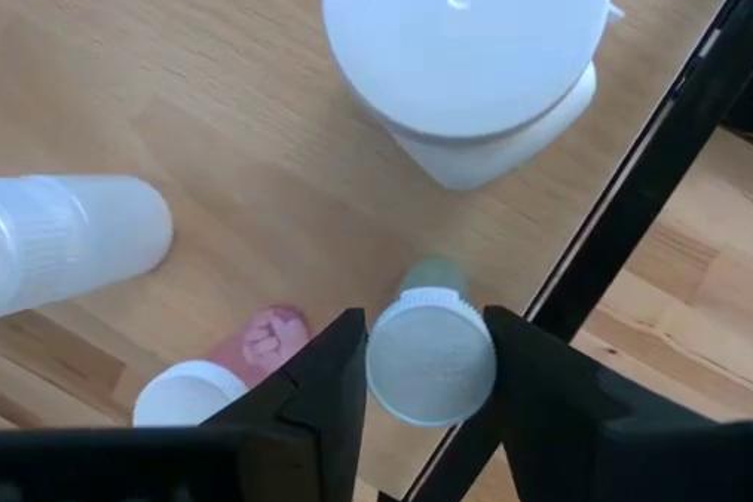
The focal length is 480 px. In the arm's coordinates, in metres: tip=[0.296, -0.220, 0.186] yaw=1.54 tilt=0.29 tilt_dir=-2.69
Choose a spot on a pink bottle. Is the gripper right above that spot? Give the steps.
Pink bottle: at (202, 383)
Where the gripper would land: (432, 327)
Error right in the image ≈ -0.047 m
Error up in the image ≈ -0.008 m
Image right, in the arm's axes = (cos(yaw), sin(yaw)) = (cos(1.54), sin(1.54)) = (0.031, 1.000)
Image up, in the arm's axes = (-sin(yaw), cos(yaw)) = (-1.000, 0.031)
Move = error right · image right + error up · image up = -0.047 · (0.031, 1.000) + (-0.008) · (-1.000, 0.031) = (0.007, -0.047) m
Target = tip + move = (0.296, -0.220) + (0.007, -0.047) = (0.303, -0.267) m
Length of the move = √(0.007² + (-0.047)²) = 0.048 m
Lined up (within 0.02 m)? 0.048 ≥ 0.02, so no
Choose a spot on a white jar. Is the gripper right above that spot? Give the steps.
White jar: at (462, 49)
Where the gripper would land: (432, 327)
Error right in the image ≈ 0.005 m
Error up in the image ≈ 0.049 m
Image right, in the arm's axes = (cos(yaw), sin(yaw)) = (cos(1.54), sin(1.54)) = (0.031, 1.000)
Image up, in the arm's axes = (-sin(yaw), cos(yaw)) = (-1.000, 0.031)
Move = error right · image right + error up · image up = 0.005 · (0.031, 1.000) + 0.049 · (-1.000, 0.031) = (-0.049, 0.007) m
Target = tip + move = (0.296, -0.220) + (-0.049, 0.007) = (0.247, -0.213) m
Length of the move = √((-0.049)² + 0.007²) = 0.049 m
Lined up (within 0.02 m)? 0.049 ≥ 0.02, so no
